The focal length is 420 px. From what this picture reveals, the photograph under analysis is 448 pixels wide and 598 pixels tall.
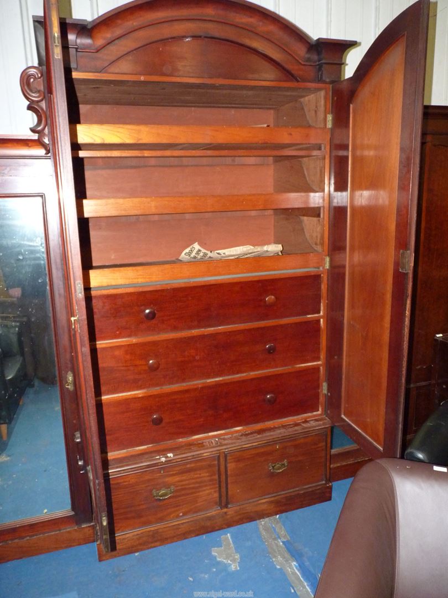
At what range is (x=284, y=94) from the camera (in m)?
1.87

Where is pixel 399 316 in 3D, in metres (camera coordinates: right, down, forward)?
(0.60, 0.06, 1.44)

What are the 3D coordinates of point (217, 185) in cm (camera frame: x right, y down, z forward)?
(-3, -56, 209)

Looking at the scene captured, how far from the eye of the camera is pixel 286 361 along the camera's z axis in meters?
1.97

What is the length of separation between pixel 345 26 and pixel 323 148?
2.83 ft

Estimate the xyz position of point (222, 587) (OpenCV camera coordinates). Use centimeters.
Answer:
(-1, 115, 168)

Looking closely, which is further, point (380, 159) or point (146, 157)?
point (146, 157)

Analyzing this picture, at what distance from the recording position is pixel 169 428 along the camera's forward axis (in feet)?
6.06

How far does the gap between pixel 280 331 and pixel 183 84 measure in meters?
1.11

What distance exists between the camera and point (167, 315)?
1.74m

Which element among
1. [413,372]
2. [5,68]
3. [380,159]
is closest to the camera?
[380,159]

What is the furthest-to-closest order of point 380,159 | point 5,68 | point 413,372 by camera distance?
point 413,372
point 5,68
point 380,159

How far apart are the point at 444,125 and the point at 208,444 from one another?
194 cm

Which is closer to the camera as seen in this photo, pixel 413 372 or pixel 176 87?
pixel 176 87

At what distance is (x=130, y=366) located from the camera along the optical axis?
173cm

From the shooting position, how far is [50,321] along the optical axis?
1745 millimetres

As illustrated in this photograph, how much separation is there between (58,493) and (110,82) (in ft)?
5.71

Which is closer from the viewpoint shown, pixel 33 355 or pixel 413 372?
pixel 33 355

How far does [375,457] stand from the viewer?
5.36 feet

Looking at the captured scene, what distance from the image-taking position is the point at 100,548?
1794mm

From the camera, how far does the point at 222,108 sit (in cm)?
203

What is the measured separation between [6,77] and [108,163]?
20.0 inches

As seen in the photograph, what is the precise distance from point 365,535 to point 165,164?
1.66 meters
